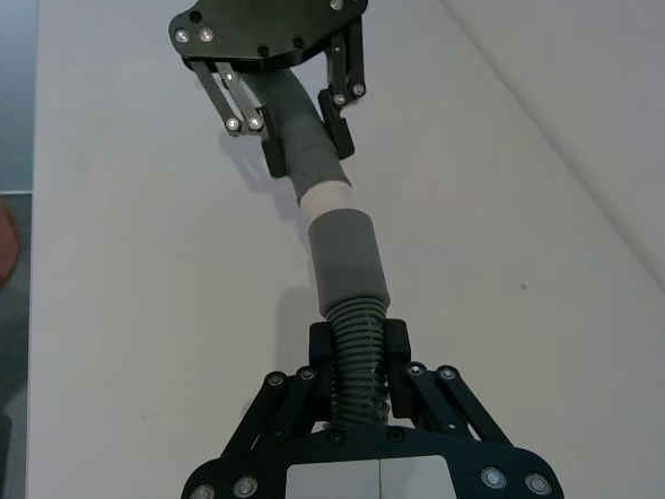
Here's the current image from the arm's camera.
Query: Work out which of the spot at 314,471 and the spot at 408,27 is closer to the camera.
A: the spot at 408,27
B: the spot at 314,471
Result: B
Query: Tell me the distance from the viewpoint to the wider grey collar seen at 346,255.
A: 169 mm
B: 237 mm
Result: A
Query: Compare the depth of the spot at 133,314 and the spot at 639,243. Which is farther?
A: the spot at 133,314
B: the spot at 639,243
Result: B
Query: Is it the case that the spot at 335,451 is closer to the camera than the spot at 594,230?
A: Yes
B: No
Result: A
Query: How far is the spot at 602,441 from where the picture was taken?
A: 293 mm
B: 157 mm
Result: A
Query: So how far is the wider grey collar seen at 346,255 from the spot at 639,243?
A: 362 mm
B: 753 mm
Result: A
